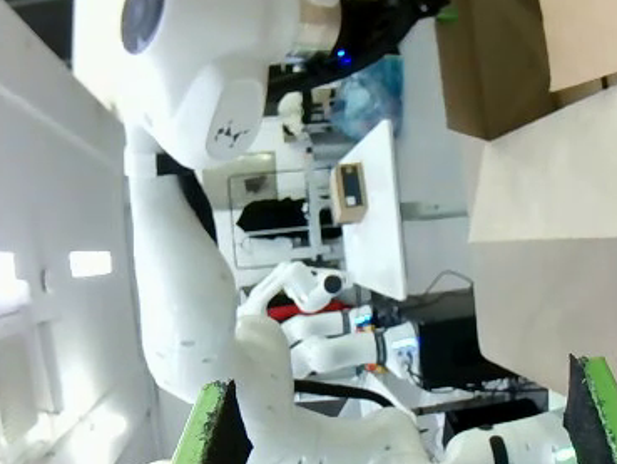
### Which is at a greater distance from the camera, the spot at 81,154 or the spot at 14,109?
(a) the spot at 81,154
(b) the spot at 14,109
(a)

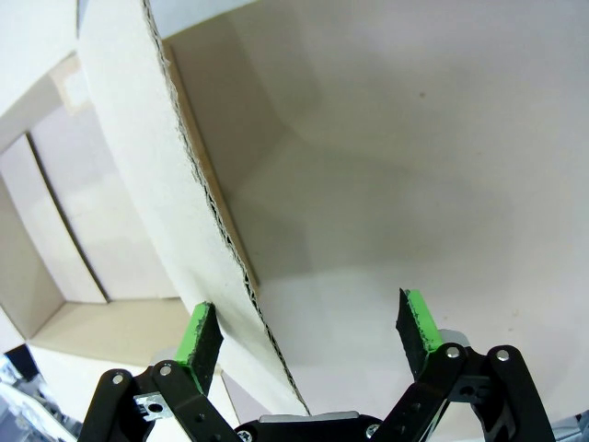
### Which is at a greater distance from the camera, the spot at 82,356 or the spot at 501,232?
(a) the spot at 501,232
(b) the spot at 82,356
(b)

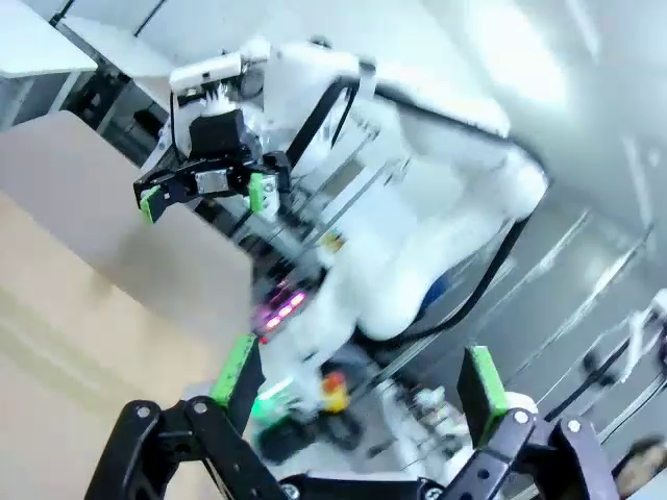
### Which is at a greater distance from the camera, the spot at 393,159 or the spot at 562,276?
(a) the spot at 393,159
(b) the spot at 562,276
(a)

